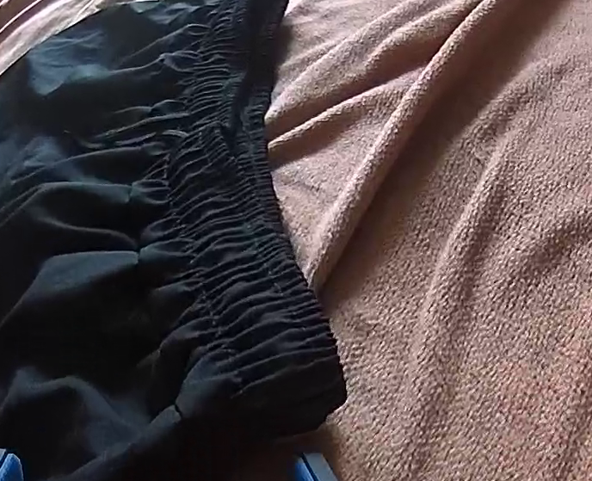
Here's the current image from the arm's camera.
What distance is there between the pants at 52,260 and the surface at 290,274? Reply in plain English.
A straight line from the pants at 52,260 to the surface at 290,274 would be 7.2 centimeters long.
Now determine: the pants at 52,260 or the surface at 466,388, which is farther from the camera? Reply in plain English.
Out of the pants at 52,260 and the surface at 466,388, the one further from the camera is the pants at 52,260.
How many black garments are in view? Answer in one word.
One
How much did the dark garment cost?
Can't tell from the photo.
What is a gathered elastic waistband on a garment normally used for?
It stretches to hold the garment snugly around the waist.
